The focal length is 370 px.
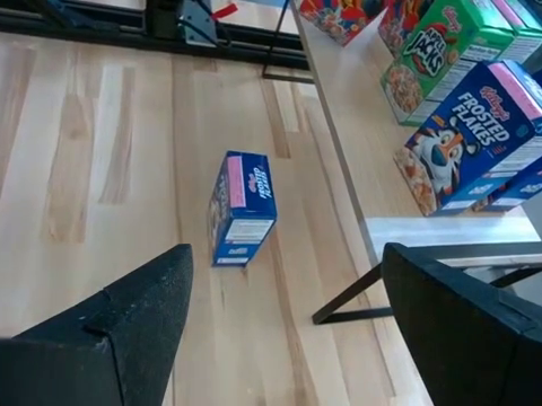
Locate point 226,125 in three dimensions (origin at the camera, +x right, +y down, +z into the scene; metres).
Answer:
(-0.065, -0.112, 0.529)

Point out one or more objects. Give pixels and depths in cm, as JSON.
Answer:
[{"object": "blue box", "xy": [241, 209], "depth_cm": 31.7}]

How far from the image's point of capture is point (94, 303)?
0.221 ft

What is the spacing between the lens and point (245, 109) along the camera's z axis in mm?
558

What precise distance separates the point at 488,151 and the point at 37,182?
44.4 cm

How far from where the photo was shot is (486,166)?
27.9 cm

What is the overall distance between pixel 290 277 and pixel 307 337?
69mm

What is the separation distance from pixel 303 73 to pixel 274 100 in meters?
0.099

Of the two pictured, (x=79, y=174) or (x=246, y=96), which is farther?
(x=246, y=96)

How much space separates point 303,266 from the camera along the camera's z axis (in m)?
0.445

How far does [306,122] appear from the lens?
582 mm

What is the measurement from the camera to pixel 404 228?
0.327 metres

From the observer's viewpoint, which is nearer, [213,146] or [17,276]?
[17,276]

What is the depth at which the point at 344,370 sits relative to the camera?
0.394 metres

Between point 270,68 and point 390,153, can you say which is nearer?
point 390,153

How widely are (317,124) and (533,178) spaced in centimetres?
32.7

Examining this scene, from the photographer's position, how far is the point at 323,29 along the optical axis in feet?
1.496

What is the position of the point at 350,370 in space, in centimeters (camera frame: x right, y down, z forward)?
(8.5, 18.0, 39.6)
